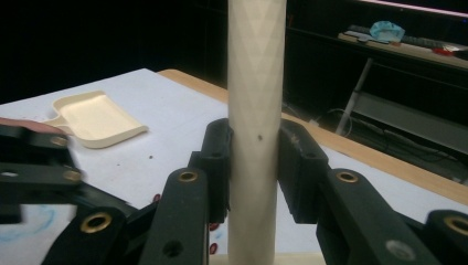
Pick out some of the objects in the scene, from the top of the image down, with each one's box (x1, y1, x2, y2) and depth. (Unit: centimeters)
- blue plastic bag: [370, 21, 405, 42]; 110.5 cm
- black keyboard: [348, 25, 444, 49]; 116.5 cm

